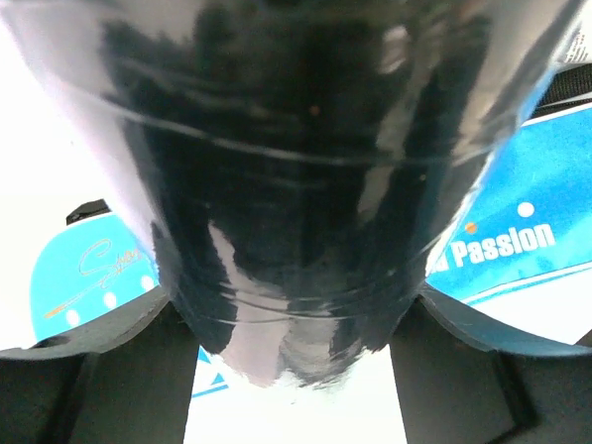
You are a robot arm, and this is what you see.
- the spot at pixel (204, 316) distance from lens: 10 cm
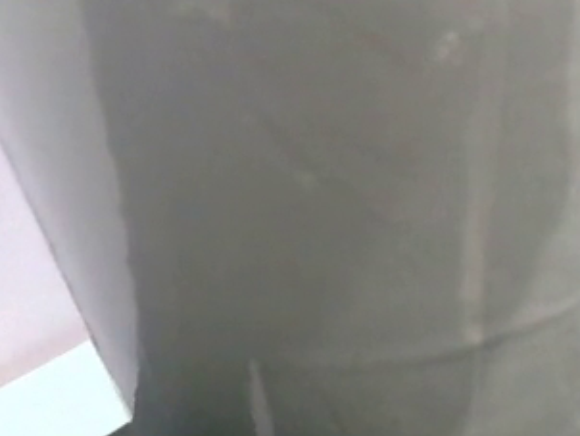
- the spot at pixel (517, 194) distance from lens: 6 cm
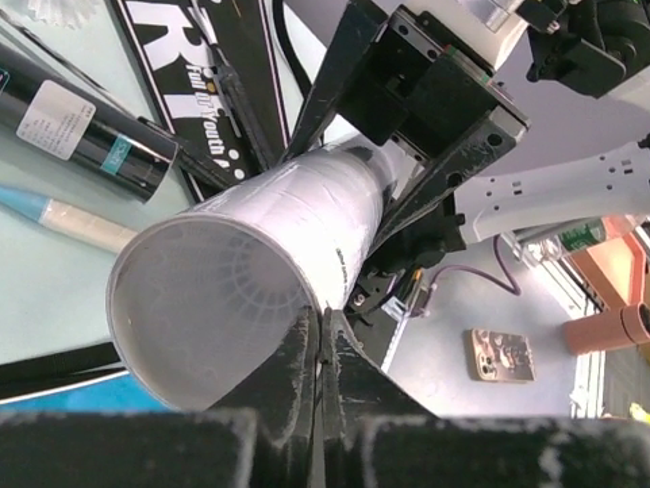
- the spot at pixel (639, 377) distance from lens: 264 cm
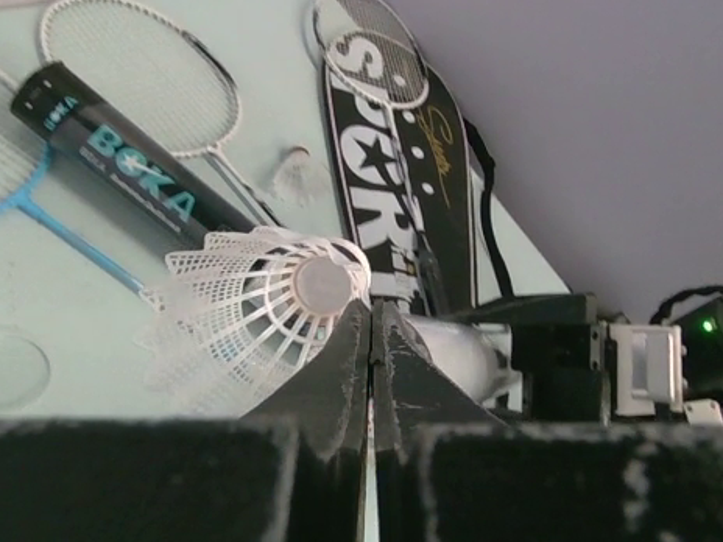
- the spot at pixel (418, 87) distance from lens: 93 cm
